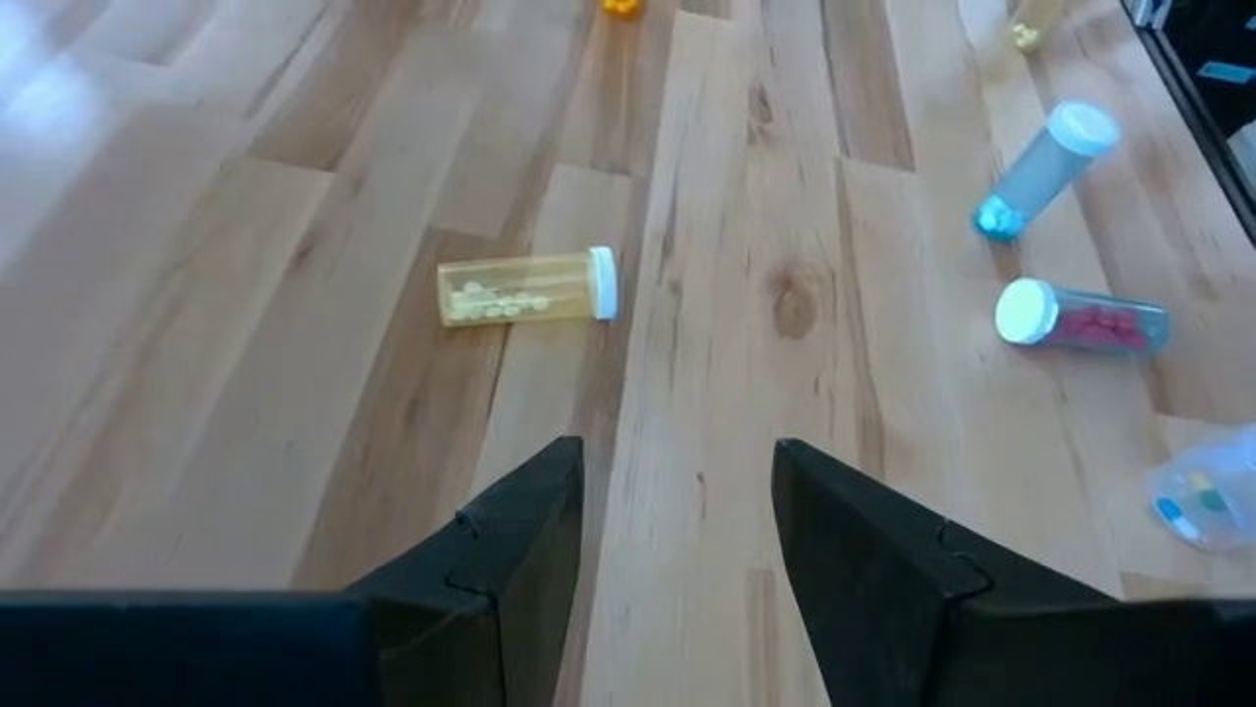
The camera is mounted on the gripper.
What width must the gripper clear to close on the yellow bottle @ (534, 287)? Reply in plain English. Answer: A grasp on the yellow bottle @ (534, 287) requires a jaw opening of about 24mm.
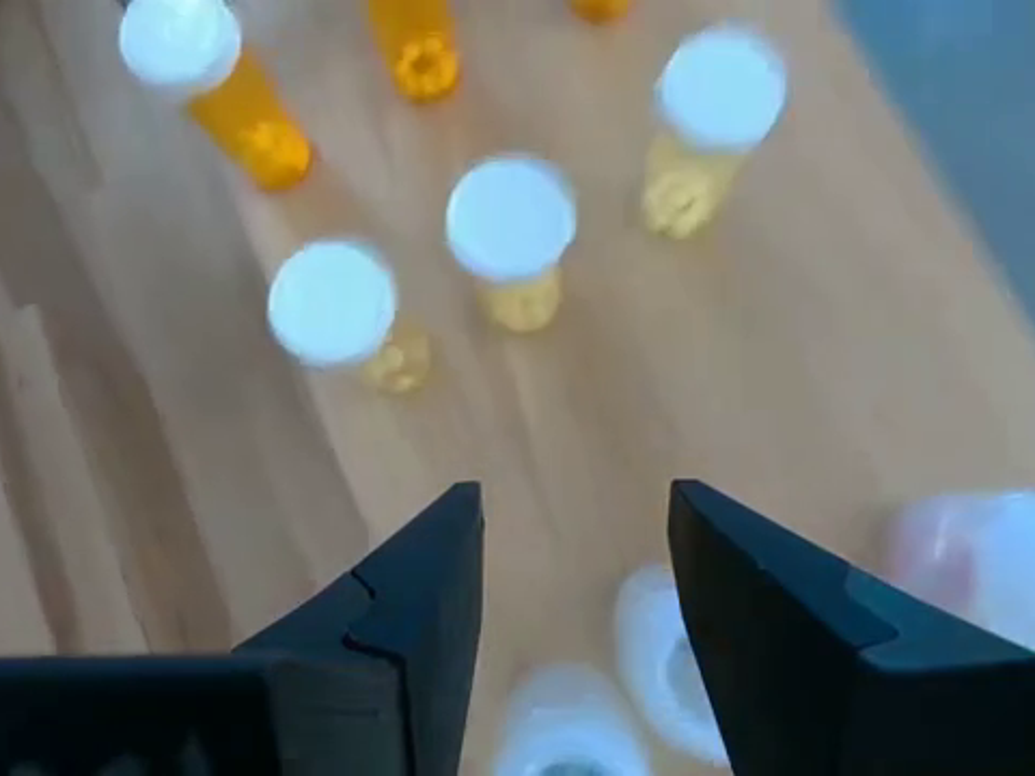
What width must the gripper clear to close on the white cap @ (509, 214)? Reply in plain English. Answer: A grasp on the white cap @ (509, 214) requires a jaw opening of about 27mm.
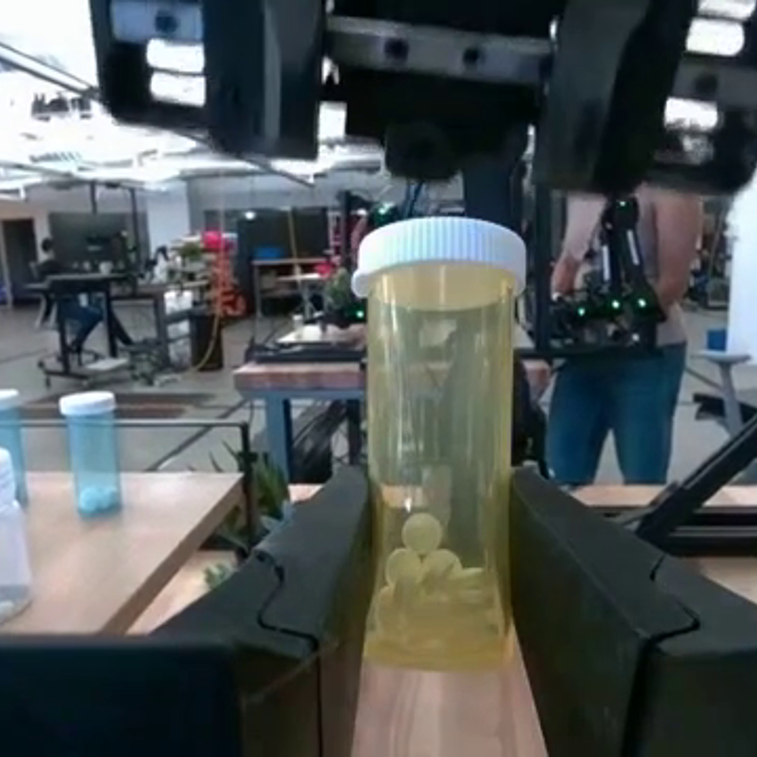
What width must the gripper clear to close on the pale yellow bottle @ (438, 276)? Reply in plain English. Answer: A grasp on the pale yellow bottle @ (438, 276) requires a jaw opening of about 21mm.
